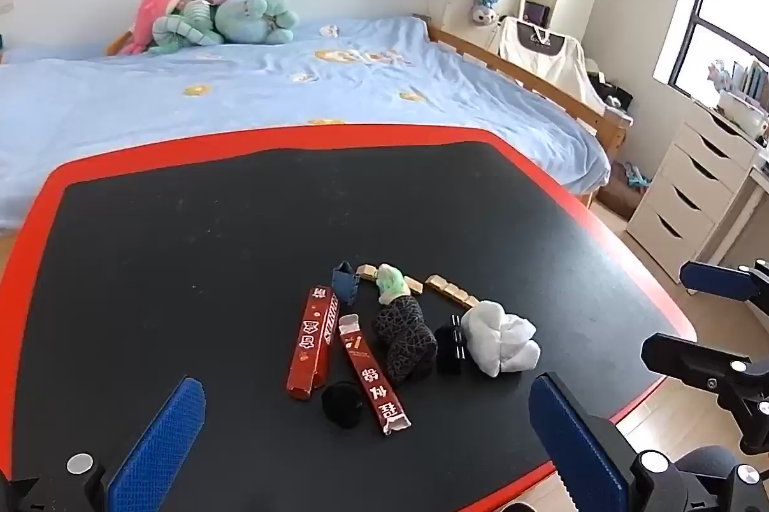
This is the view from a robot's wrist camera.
Which side of the crumpled white tissue at <502, 339> is the inner side, facing the small black ball at <341, 402>, in the image, left or right?
Answer:
left
If the photo were rotated 90 degrees counterclockwise, would the crumpled white tissue at <502, 339> appear above or below the small black ball at <341, 402>?
Answer:
above
